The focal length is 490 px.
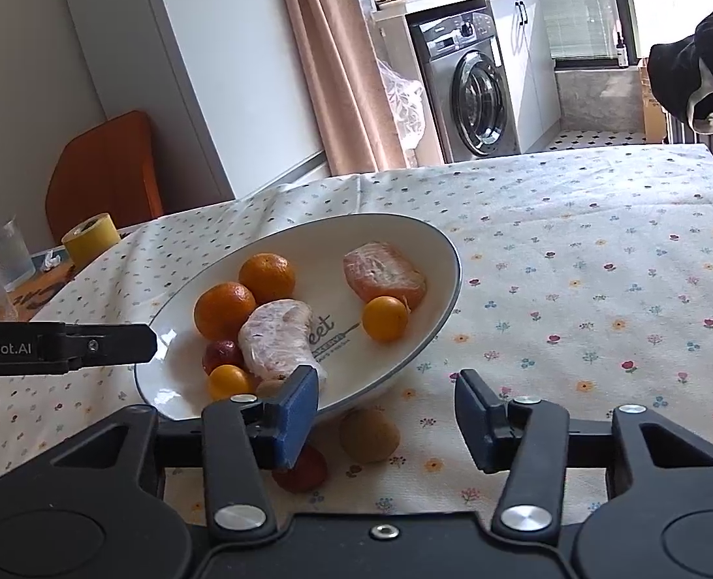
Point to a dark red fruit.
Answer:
(301, 472)

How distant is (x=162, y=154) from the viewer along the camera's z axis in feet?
3.911

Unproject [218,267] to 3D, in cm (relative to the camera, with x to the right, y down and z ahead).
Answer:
(-10.7, -1.6, 36.7)

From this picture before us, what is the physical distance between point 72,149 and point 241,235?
107.3 cm

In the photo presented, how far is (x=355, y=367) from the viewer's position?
27.4 centimetres

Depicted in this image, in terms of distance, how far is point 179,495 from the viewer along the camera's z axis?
0.232 meters

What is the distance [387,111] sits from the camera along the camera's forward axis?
4.418 ft

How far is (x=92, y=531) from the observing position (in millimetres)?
52

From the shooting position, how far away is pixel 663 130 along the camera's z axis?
76.29 inches

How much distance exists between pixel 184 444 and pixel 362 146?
130.0 centimetres

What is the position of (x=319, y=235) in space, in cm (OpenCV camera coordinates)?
(-2.8, -4.1, 37.2)

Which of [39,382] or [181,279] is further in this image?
[181,279]

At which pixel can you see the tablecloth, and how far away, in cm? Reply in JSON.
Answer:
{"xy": [598, 286], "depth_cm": 27.1}

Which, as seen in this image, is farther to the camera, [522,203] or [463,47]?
[463,47]

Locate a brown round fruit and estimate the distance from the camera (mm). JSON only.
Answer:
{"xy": [368, 435], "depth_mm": 214}

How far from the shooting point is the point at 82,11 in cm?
108.8

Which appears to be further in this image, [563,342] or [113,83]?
[113,83]

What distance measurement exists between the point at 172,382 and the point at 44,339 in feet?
0.419

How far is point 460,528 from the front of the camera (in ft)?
0.186

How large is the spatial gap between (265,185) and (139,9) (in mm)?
558
